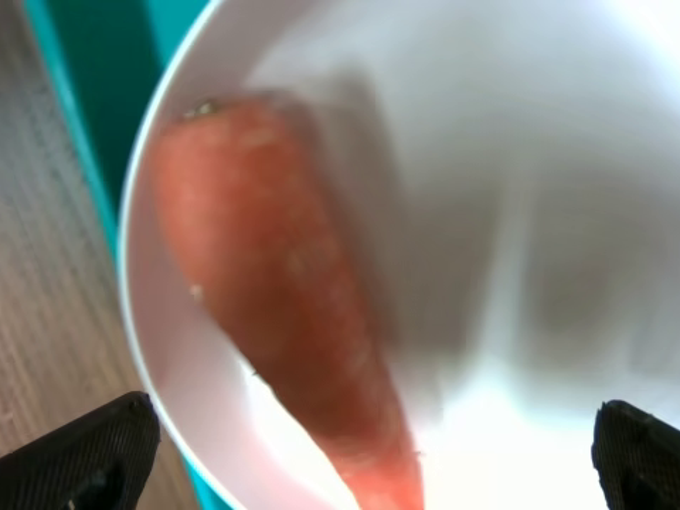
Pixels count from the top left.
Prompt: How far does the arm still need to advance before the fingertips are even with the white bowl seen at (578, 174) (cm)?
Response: 2.3 cm

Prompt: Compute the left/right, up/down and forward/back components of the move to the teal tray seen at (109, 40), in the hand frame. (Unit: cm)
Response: Left 5.1 cm; up 7.1 cm; forward 2.7 cm

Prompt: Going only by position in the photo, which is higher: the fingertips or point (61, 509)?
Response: The fingertips

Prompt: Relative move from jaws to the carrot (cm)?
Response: Left 1.8 cm; up 3.7 cm; back 0.1 cm

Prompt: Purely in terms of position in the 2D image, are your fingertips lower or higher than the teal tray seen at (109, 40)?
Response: Lower

